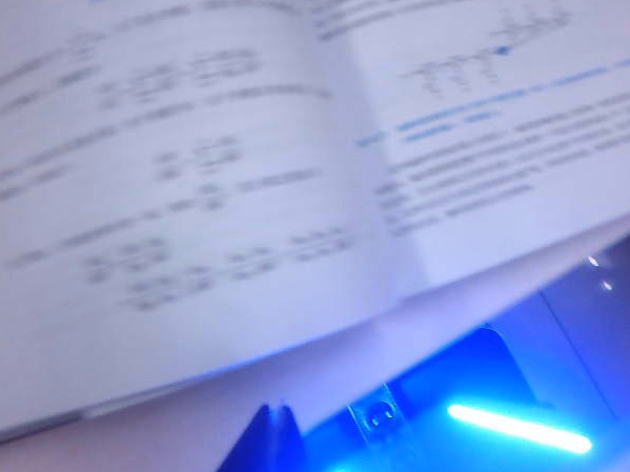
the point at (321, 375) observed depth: 17.2 centimetres
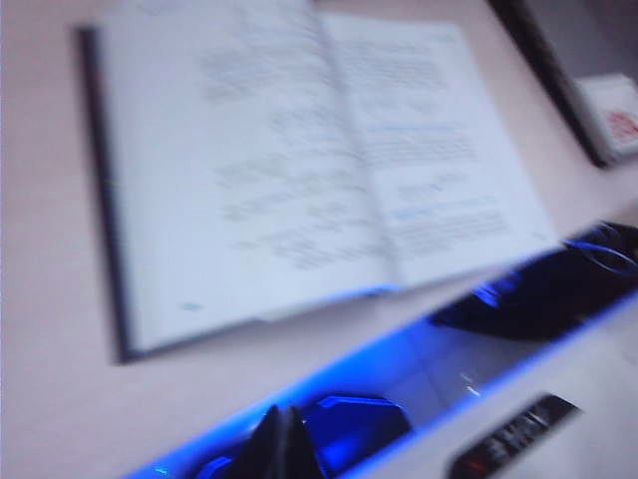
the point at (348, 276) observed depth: 27.7 centimetres
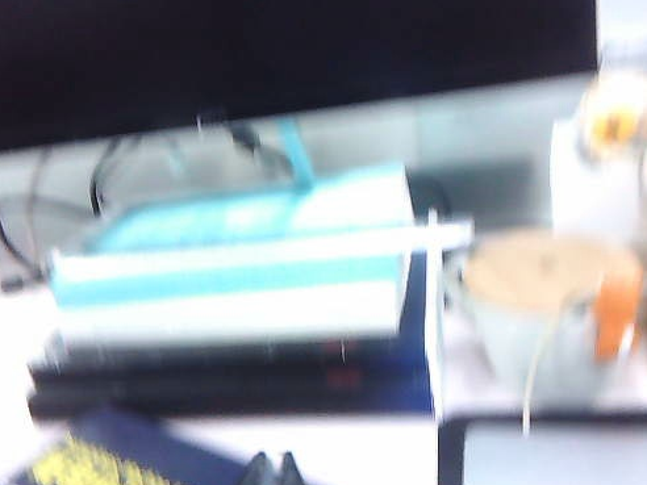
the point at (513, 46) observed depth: 38.3 centimetres
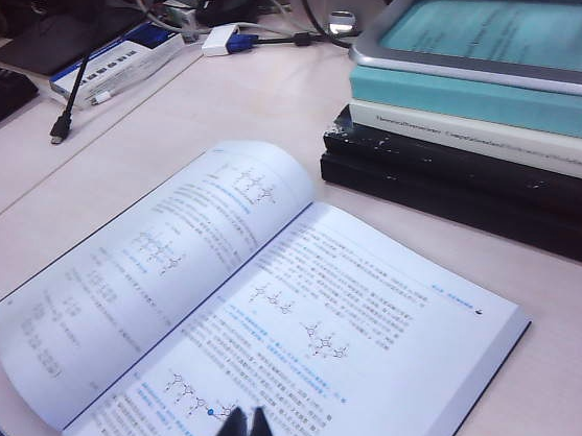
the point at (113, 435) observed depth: 30.9 centimetres
